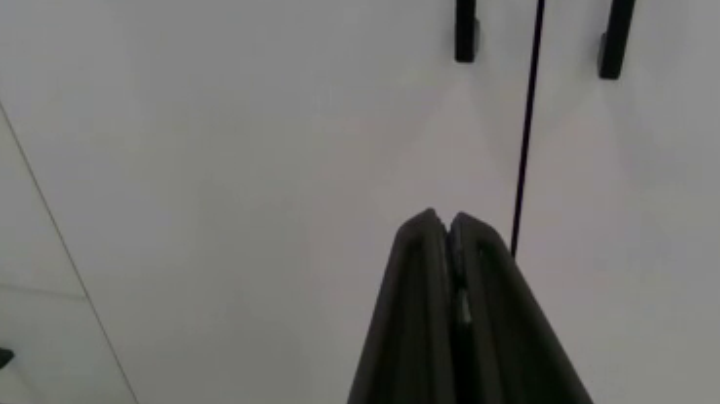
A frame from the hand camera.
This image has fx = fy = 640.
> Checking: how far is the point at (629, 172) from my camera right now? (Unit: mm) Number only.
387
> The point at (410, 114) closer than the point at (315, 278)? (Y/N)
Y
> So how far away from us is the point at (131, 38) in this picture? (Unit: mm) Number only.
433
